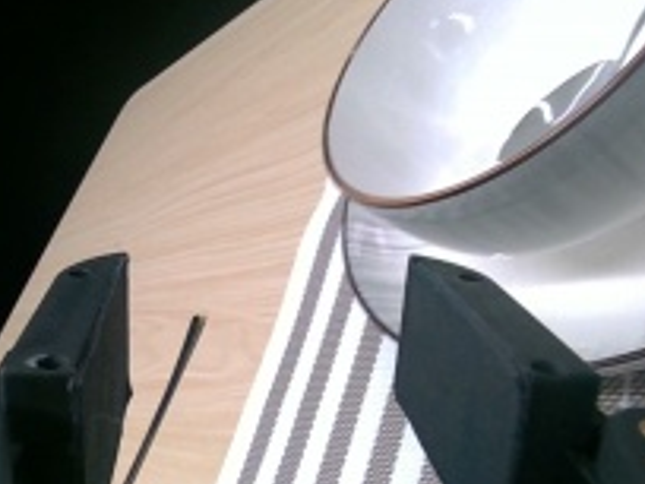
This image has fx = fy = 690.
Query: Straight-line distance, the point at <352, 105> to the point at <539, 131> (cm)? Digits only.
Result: 5.7
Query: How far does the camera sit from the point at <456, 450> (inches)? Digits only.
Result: 3.5
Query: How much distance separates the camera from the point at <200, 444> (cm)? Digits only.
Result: 31.3
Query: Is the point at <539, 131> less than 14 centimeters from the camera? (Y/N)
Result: N
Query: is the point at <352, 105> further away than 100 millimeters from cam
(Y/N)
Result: Y
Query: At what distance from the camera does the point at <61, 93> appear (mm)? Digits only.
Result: 1407
